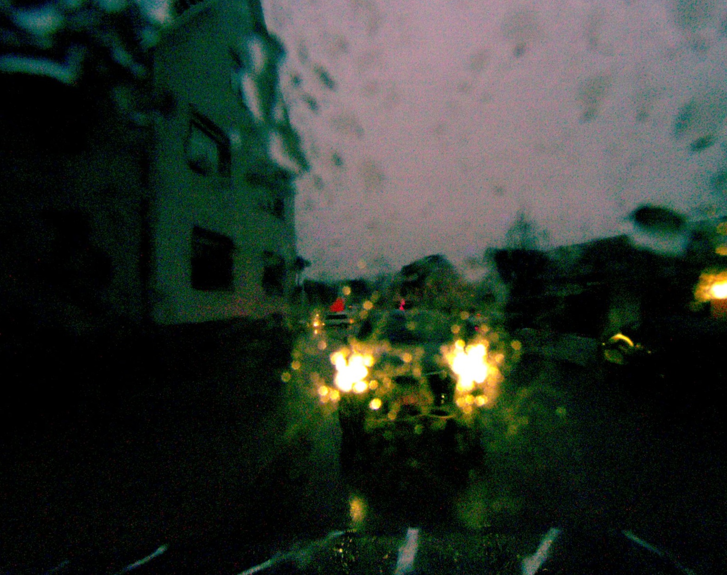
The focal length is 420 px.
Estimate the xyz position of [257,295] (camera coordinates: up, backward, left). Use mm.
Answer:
(-281, -13464, 3201)

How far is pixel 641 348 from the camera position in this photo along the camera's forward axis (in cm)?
909

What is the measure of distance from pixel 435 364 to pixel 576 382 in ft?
21.5

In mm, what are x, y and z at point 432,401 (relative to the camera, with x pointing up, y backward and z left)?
(-1315, -4669, -801)

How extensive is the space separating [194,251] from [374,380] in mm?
7305

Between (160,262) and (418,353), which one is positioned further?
(160,262)

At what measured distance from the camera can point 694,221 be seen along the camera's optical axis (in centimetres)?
4206

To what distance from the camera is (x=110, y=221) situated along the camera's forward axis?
9.15m

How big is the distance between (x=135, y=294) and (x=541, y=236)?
55.8ft

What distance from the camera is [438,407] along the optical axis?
4.69 metres

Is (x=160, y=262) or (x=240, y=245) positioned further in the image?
(x=240, y=245)

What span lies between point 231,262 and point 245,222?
5.02ft

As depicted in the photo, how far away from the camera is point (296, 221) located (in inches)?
679

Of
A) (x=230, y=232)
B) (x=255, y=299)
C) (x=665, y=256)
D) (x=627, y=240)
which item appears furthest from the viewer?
(x=627, y=240)

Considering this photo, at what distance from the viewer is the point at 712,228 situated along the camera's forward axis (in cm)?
4037

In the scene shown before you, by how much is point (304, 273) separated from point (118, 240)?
7685 mm

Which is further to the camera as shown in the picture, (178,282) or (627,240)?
(627,240)

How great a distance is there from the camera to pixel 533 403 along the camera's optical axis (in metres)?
7.28

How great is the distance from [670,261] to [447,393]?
42.3 metres

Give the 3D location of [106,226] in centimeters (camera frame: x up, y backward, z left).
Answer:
(117, -918, 505)

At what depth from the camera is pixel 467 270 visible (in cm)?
7372

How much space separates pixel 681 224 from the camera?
4379 centimetres

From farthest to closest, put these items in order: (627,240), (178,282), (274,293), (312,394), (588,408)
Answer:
1. (627,240)
2. (274,293)
3. (178,282)
4. (312,394)
5. (588,408)
